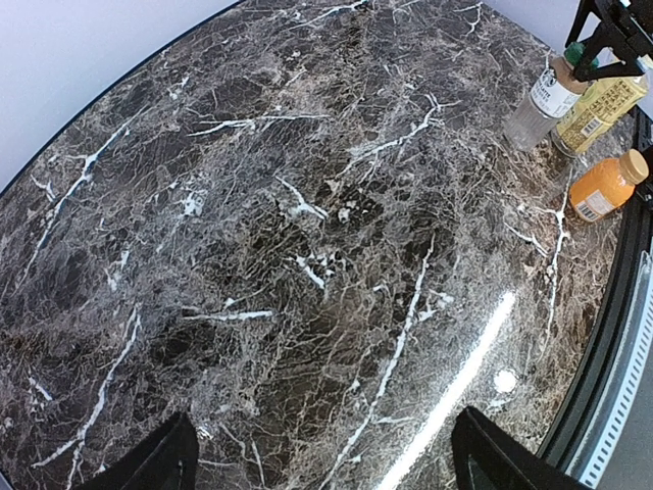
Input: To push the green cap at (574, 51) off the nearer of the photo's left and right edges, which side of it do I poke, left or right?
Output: Left.
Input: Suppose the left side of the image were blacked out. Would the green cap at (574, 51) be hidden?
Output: No.
